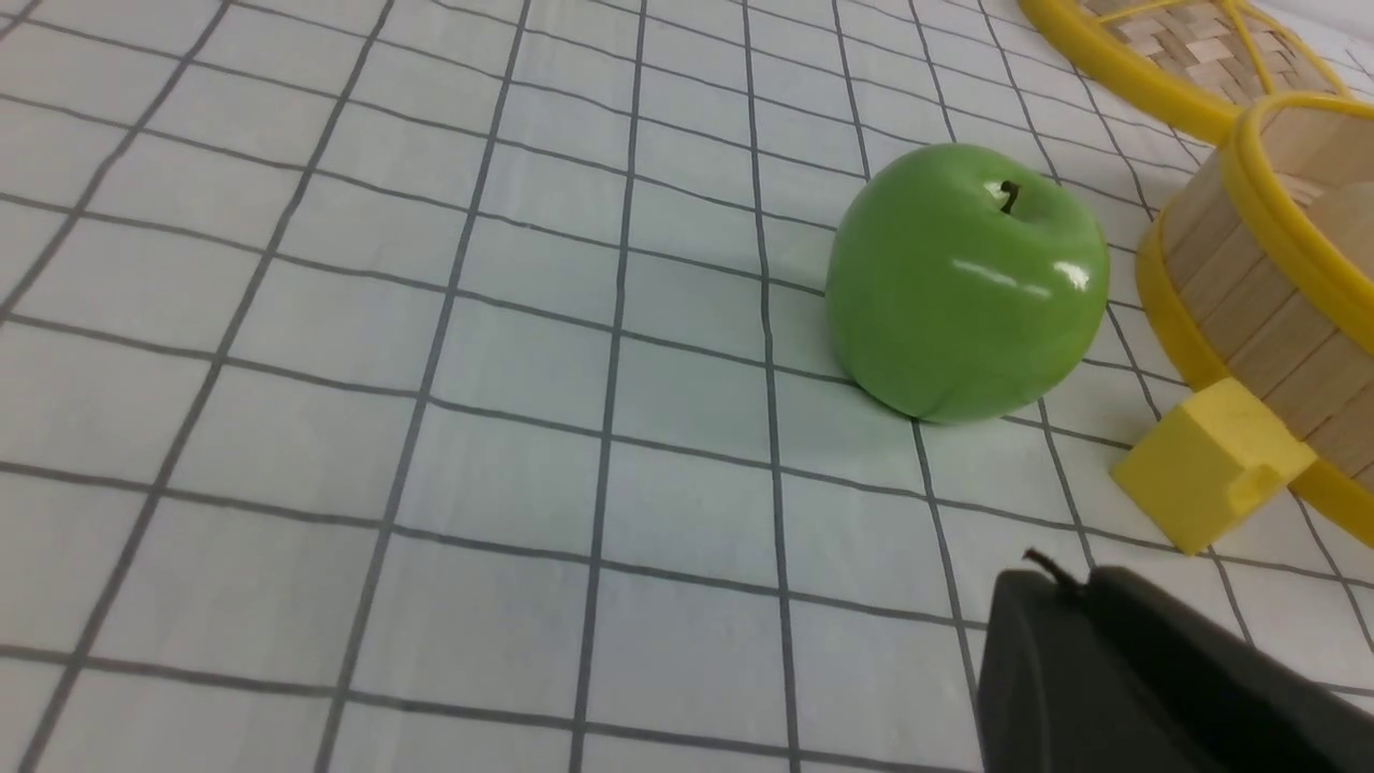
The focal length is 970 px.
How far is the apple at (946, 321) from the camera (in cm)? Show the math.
Physical span ≈ 7.7 cm
Opposite edges: (901, 412), (1024, 166)
Span in pixels = √((1024 - 901)² + (412 - 166)²) = 275 px
Distance from the camera = focal length · physical span / span in pixels = 970 · 7.7 / 275 = 27.2 cm
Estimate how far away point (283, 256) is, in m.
0.26
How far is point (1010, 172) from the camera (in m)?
0.27
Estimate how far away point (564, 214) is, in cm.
31.4
